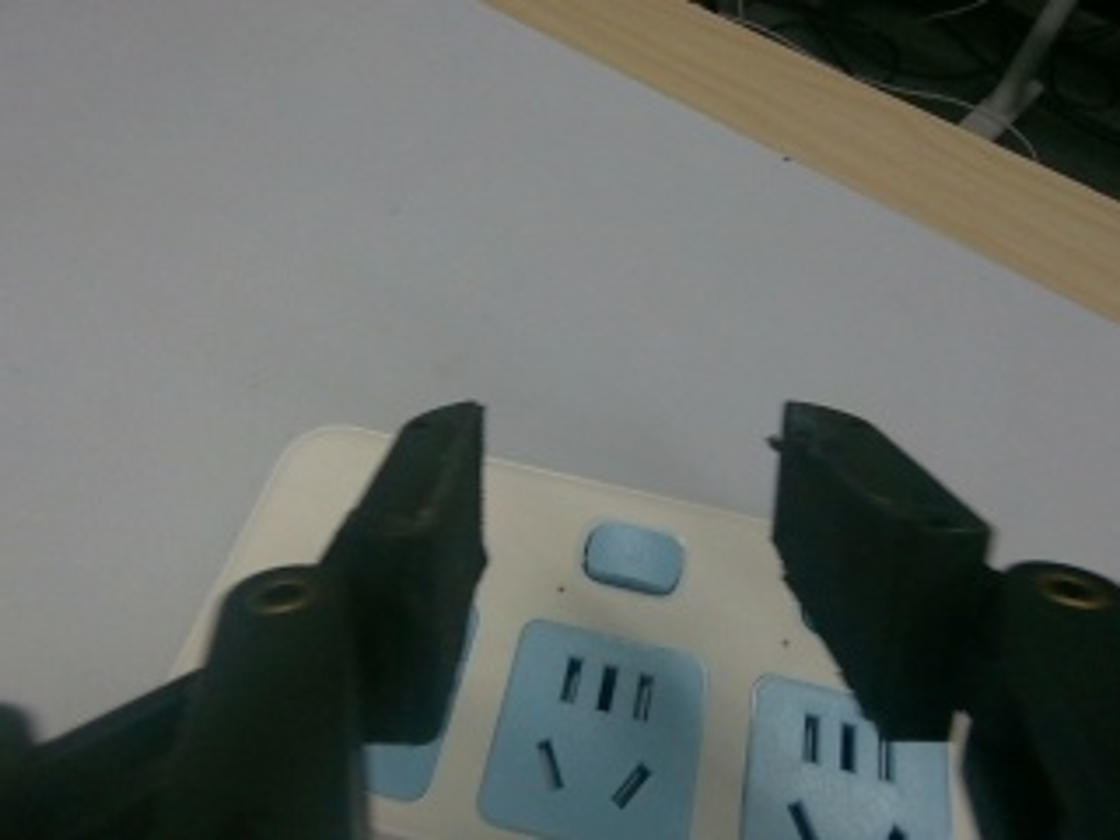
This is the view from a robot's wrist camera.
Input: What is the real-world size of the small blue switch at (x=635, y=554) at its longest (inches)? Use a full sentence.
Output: Along its longest axis, the small blue switch at (x=635, y=554) measures 0.7in.
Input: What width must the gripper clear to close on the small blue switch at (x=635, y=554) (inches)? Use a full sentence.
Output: A gripper closing on the small blue switch at (x=635, y=554) needs an opening of about 0.4in.
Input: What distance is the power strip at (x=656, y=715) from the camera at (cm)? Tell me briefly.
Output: The power strip at (x=656, y=715) sits 13.1cm from the camera.
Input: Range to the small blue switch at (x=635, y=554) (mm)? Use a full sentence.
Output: The camera sees the small blue switch at (x=635, y=554) at a depth of 147mm.
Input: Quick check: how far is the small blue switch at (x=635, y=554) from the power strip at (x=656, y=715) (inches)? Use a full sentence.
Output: The 3D distance between the small blue switch at (x=635, y=554) and the power strip at (x=656, y=715) comes to 1.2in.
